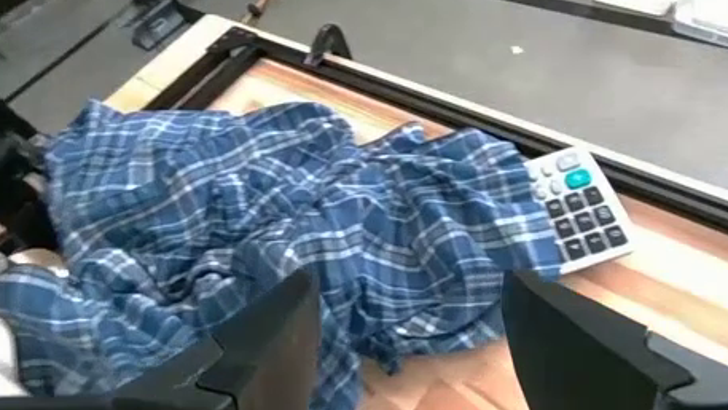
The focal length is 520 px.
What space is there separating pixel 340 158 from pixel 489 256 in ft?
0.608

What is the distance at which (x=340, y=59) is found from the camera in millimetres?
694

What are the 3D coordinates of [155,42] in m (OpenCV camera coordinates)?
(-1.013, -0.789, 2.504)

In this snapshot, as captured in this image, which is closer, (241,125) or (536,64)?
(241,125)

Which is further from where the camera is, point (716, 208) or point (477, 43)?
point (477, 43)

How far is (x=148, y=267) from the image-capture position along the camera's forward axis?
52.0 centimetres

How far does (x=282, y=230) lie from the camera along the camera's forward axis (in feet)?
1.388

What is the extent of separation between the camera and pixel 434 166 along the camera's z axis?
19.98 inches

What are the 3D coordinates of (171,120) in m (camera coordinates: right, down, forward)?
(-0.218, -0.096, 0.586)

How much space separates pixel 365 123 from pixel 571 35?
5.329 ft

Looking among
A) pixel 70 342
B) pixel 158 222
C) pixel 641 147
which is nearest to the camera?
pixel 70 342

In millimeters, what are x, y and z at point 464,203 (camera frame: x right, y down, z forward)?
(92, -1, 474)

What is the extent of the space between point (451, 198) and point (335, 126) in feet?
0.586

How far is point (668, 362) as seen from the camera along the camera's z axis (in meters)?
0.065

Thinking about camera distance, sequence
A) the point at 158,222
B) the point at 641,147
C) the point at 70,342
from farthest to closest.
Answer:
the point at 641,147
the point at 158,222
the point at 70,342

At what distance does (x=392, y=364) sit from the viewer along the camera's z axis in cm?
43.1

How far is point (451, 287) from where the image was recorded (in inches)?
17.27

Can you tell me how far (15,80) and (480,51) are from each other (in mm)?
2311

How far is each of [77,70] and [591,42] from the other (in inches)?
91.52

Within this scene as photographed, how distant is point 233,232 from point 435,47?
5.771 ft

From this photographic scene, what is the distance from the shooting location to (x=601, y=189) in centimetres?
46.3

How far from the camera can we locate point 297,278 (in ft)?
0.327

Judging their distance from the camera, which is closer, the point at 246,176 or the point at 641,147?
the point at 246,176
